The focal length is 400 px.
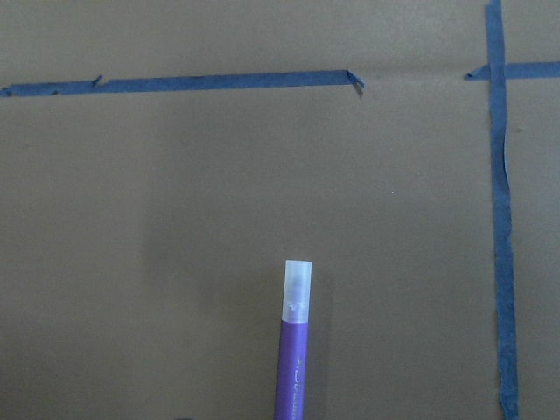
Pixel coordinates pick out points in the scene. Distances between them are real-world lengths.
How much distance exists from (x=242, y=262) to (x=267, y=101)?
0.11 metres

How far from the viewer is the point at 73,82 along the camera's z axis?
29.3 centimetres

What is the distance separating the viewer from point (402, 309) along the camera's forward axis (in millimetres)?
238

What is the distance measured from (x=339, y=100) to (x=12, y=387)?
28.7cm

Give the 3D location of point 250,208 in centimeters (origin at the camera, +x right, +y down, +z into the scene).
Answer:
(-2.0, 0.0, 26.1)

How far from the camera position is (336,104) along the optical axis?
0.26 m

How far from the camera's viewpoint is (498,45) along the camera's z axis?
25.2cm

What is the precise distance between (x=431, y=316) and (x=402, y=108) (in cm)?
12.8

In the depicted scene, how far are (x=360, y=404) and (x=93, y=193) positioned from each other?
219 millimetres

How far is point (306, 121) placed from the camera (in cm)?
26.3

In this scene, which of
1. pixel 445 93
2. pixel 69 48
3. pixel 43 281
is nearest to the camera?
pixel 445 93

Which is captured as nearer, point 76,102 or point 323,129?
point 323,129

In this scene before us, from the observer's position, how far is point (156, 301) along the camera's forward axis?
0.26m

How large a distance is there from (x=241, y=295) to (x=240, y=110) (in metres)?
0.12

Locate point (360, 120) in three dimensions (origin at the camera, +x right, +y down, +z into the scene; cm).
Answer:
(5.0, -5.6, 25.8)

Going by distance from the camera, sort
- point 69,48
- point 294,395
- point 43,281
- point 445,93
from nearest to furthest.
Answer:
point 294,395 < point 445,93 < point 43,281 < point 69,48

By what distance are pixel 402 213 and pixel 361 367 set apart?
9.4 centimetres

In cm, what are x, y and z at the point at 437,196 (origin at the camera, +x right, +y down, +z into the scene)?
(9.4, -0.7, 24.5)

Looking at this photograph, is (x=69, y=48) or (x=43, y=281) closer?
(x=43, y=281)

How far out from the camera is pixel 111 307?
26.5 centimetres

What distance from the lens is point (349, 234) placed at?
249 mm

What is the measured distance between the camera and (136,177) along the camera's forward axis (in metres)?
0.28

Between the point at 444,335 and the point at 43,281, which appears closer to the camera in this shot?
the point at 444,335
